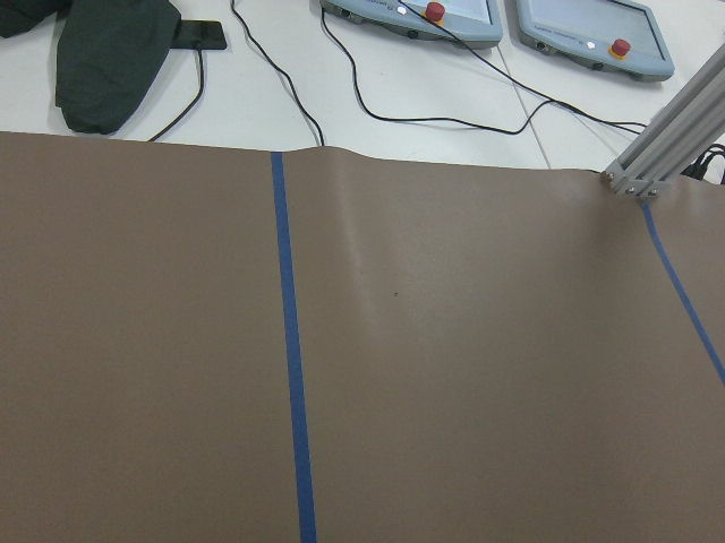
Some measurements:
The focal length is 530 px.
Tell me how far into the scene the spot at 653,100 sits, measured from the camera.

0.916 meters

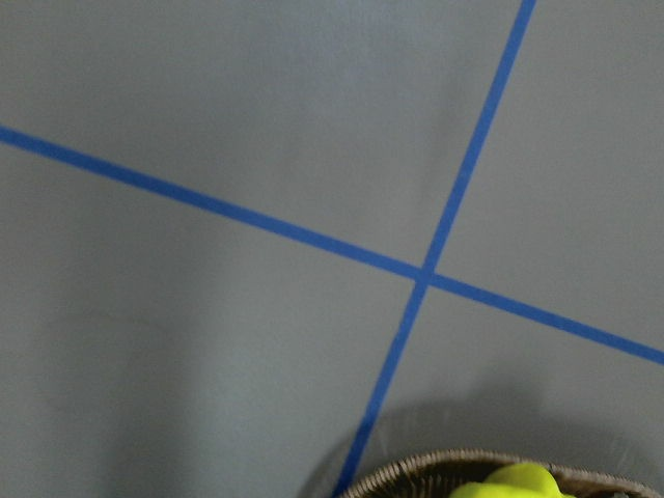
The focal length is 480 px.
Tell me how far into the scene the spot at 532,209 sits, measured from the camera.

0.348 meters

